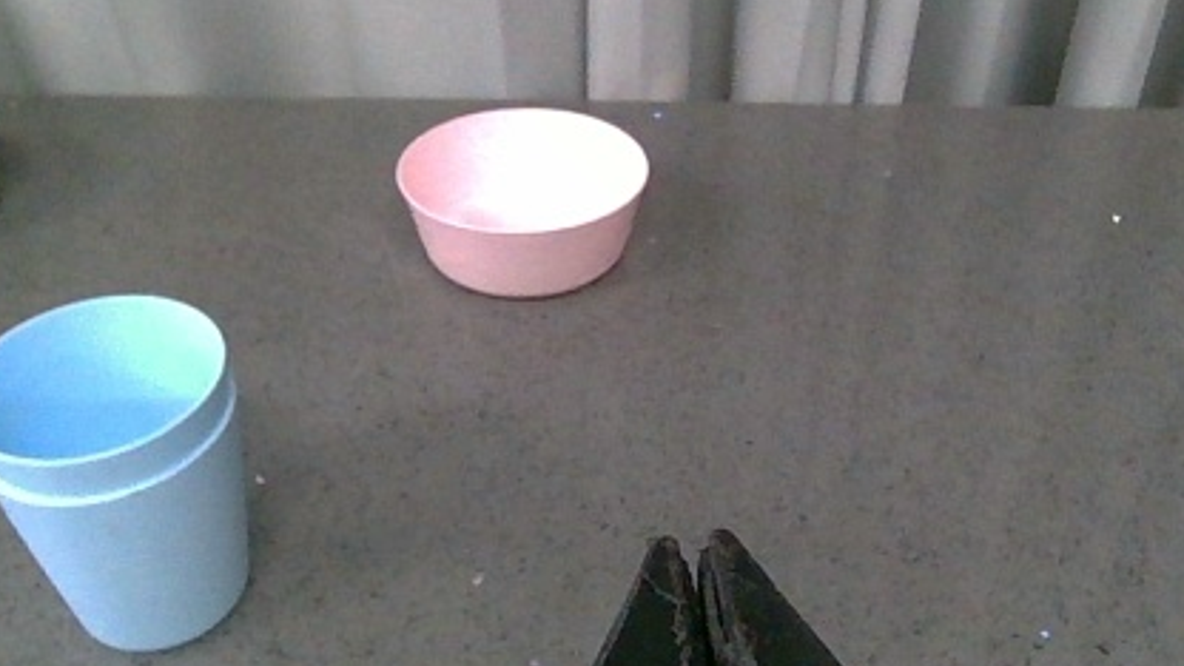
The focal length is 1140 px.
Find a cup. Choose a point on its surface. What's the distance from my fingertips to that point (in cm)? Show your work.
Where the fingertips would meet: at (687, 564), depth: about 10.0 cm
Cup: at (95, 411), depth: about 37.1 cm
Ahead = object depth - fingertip depth = 37.1 - 10.0 = 27.1 cm
Right of the fingertips: about -17.3 cm
Down from the fingertips: about 1.1 cm
Distance = sqrt(ahead^2 + right^2 + down^2) = sqrt(27.1^2 + (-17.3)^2 + 1.1^2) = 32.2 cm
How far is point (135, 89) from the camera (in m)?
0.720
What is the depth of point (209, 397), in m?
0.331
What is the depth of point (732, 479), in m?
0.437
